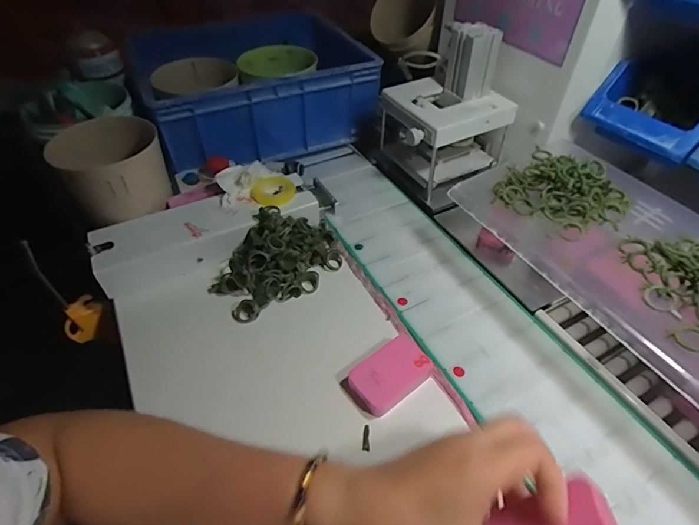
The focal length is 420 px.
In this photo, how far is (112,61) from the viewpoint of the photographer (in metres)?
0.573

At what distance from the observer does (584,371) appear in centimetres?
39.2

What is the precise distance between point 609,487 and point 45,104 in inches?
28.01

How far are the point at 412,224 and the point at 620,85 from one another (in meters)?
0.273

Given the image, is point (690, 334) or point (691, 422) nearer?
point (690, 334)

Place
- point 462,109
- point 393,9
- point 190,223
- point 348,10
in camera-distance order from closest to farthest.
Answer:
point 190,223, point 462,109, point 393,9, point 348,10

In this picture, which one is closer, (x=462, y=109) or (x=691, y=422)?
(x=691, y=422)

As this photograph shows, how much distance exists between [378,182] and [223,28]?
372 mm

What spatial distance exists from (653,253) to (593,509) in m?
0.220

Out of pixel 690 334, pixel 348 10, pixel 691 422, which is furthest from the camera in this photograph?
pixel 348 10

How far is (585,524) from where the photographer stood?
234 millimetres

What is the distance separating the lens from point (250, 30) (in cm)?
70.3

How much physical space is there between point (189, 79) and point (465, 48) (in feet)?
1.274

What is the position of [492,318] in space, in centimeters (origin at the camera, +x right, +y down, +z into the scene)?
(14.6, 5.7, 43.3)

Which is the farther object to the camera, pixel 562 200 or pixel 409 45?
pixel 409 45

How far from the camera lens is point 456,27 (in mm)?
525

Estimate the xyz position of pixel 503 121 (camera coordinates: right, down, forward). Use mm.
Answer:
(197, -181, 543)

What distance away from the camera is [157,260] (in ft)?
1.505

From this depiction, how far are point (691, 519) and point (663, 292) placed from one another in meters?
0.165

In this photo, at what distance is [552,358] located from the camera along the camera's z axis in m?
0.401

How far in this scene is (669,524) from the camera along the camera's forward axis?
1.001 feet

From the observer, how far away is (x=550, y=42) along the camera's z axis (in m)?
0.482

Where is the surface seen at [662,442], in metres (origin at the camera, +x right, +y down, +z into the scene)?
(0.258, 0.148, 0.349)
